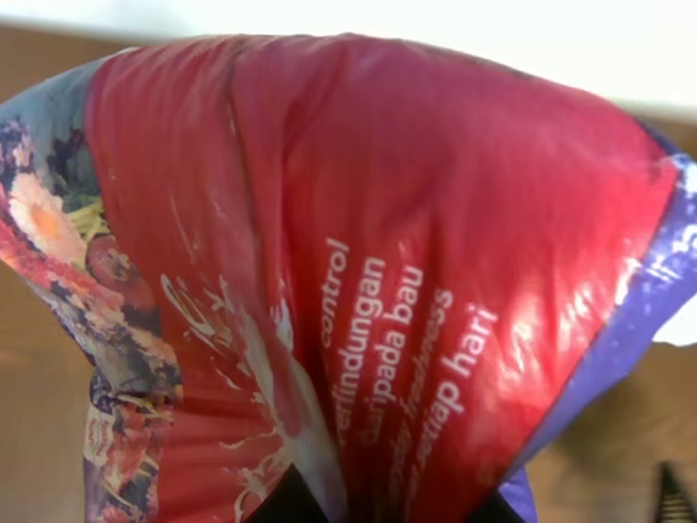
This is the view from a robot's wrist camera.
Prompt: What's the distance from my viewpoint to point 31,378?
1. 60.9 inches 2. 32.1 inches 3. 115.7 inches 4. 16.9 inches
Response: 4

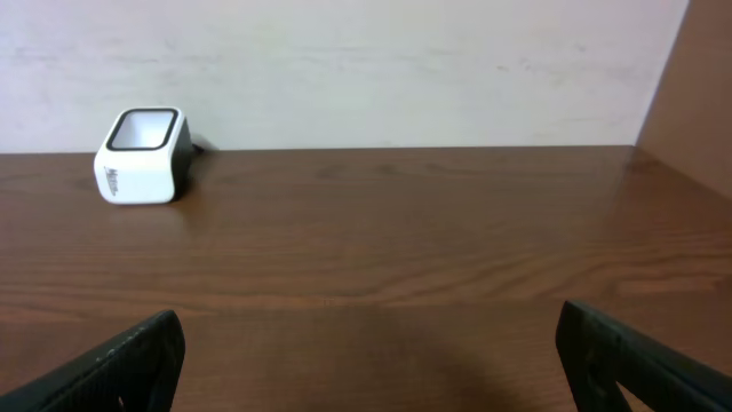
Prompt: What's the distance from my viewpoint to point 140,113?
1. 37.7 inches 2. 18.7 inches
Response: 2

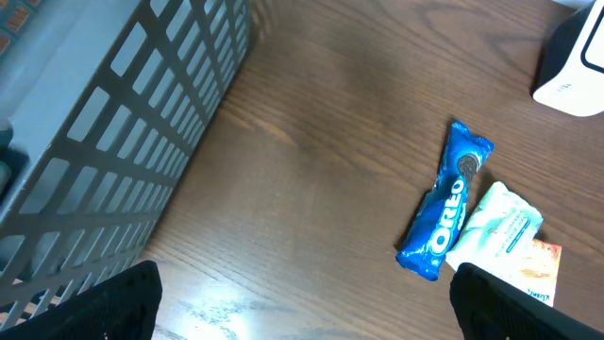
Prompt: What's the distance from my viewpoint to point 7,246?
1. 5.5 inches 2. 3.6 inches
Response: 1

